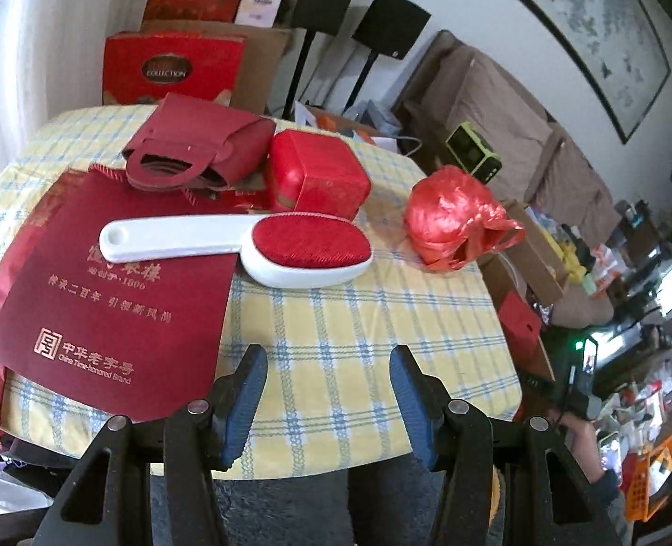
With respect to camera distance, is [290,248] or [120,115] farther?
[120,115]

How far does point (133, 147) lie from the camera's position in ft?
0.561

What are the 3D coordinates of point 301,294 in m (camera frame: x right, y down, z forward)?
(-0.025, 0.016, 0.209)

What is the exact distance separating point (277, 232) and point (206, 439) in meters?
0.144

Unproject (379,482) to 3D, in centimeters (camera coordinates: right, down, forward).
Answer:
(4.7, 21.1, 23.3)

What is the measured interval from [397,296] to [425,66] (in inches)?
42.44

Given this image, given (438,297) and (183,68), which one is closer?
(438,297)

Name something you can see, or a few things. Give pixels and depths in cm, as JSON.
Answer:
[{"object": "red square tin", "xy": [318, 176], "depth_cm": 20.4}, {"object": "flat dark red paper bag", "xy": [116, 295], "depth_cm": 12.6}, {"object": "checked tablecloth", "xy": [353, 341], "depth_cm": 20.3}, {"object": "crumpled red plastic bag", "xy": [453, 220], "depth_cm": 23.9}, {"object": "sofa", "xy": [506, 118], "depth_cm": 80.7}]

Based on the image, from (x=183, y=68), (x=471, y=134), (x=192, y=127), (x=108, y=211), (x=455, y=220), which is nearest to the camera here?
(x=108, y=211)

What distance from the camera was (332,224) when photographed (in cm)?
22.1

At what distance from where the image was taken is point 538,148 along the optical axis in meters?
0.928

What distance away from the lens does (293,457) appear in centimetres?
14.0

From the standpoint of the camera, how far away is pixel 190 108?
195 millimetres

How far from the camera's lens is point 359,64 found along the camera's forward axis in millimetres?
874

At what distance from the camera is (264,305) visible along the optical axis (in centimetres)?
19.2

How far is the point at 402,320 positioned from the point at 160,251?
188mm

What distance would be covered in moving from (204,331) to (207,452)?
90mm

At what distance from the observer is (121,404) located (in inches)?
3.72
